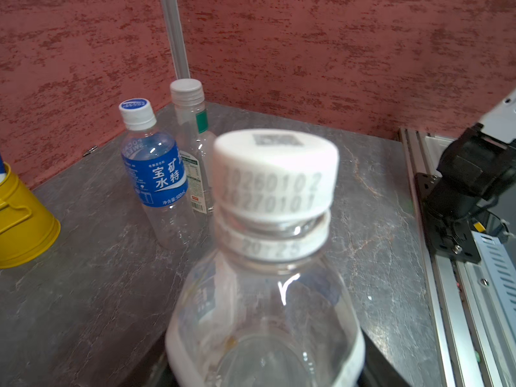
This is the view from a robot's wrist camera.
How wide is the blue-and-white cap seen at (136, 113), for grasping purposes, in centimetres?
3.0
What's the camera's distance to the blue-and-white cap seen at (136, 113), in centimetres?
22.0
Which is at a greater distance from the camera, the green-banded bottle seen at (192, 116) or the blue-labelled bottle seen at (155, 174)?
green-banded bottle
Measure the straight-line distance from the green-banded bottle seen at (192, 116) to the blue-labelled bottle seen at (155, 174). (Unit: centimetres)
8.9
